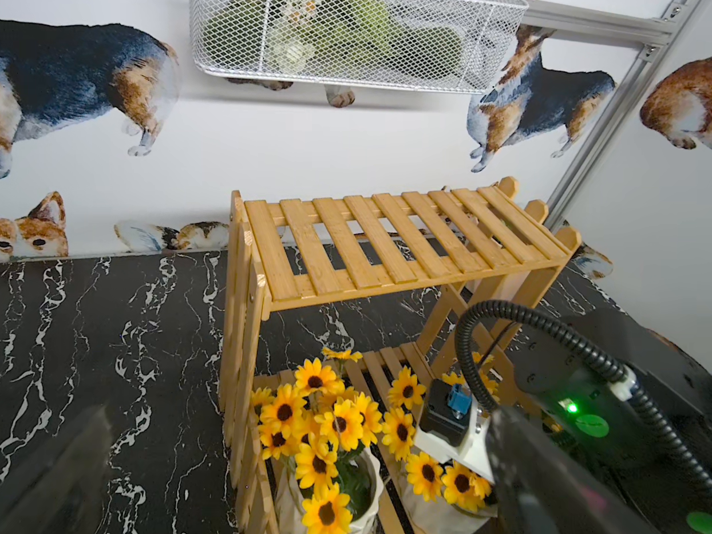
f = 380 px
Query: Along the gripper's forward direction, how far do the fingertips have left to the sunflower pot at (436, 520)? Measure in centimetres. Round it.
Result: 14
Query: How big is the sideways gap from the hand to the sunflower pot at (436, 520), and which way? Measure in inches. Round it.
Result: 5 to the right
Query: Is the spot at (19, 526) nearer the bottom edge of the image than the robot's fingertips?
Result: yes
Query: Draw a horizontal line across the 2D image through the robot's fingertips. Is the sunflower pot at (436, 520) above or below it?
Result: below
